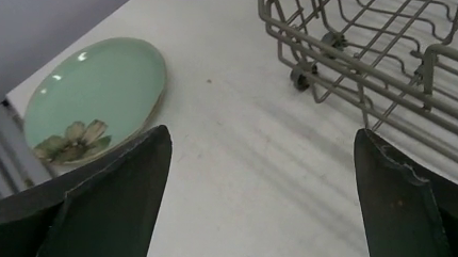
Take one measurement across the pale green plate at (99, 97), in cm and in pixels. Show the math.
True size ≈ 19.5 cm
Edge pixels: (29, 144), (161, 57)
Size in the image = sqrt((161 - 29)^2 + (144 - 57)^2) = 158 px
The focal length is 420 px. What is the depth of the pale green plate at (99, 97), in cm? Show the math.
Distance = focal length * true size / size in the image = 420 * 19.5 / 158 = 51.8 cm
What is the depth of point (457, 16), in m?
0.47
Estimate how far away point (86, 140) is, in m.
0.52
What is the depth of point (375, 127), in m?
0.44
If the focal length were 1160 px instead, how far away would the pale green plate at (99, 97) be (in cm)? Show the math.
Distance = focal length * true size / size in the image = 1160 * 19.5 / 158 = 143.2 cm
